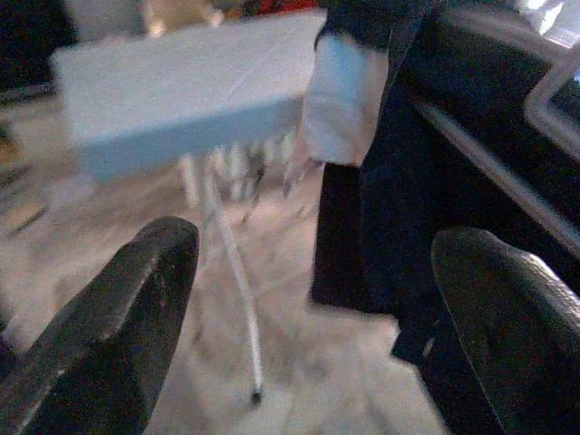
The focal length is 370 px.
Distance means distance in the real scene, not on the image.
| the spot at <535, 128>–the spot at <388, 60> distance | 11.0 cm. |
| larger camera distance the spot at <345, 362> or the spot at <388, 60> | The spot at <345, 362>. |
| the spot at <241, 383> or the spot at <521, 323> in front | The spot at <521, 323>. |
